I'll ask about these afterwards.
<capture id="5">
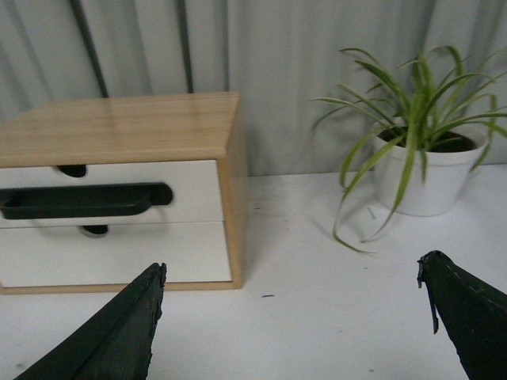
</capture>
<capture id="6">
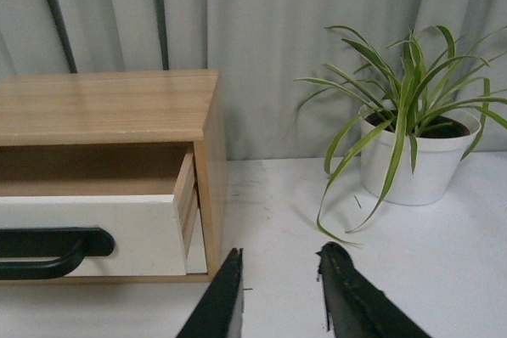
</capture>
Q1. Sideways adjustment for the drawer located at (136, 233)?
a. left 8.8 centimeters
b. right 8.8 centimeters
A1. a

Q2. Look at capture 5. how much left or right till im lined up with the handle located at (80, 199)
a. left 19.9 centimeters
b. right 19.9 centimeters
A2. a

